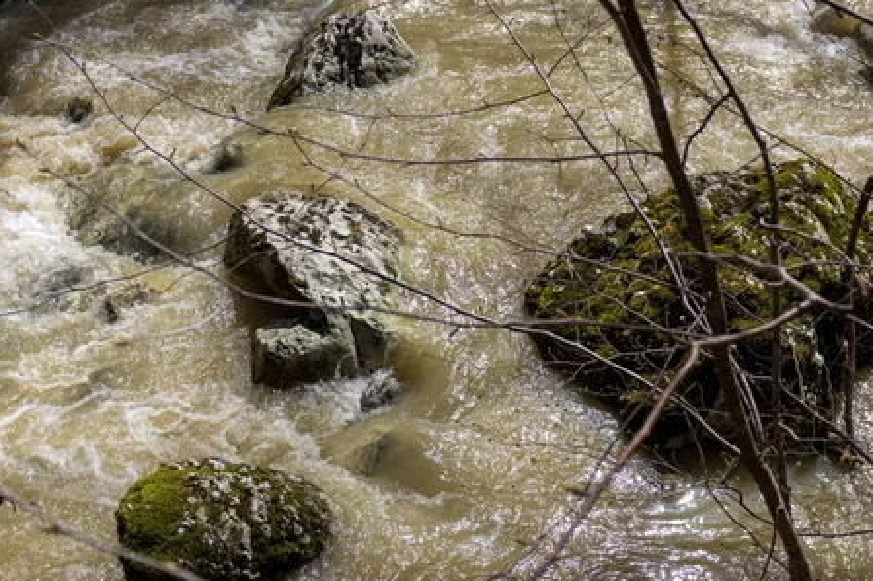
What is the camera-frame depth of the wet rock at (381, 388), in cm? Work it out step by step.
Edge pixels: (362, 391), (402, 391)
Actual size parallel to the image plane ≈ 21.6 cm
Size in the image = 402 − 362 = 40 px
Focal length ≈ 950 px
Distance from the camera = focal length × actual size ÷ size in the image = 950 × 21.6 ÷ 40 = 513.0 cm
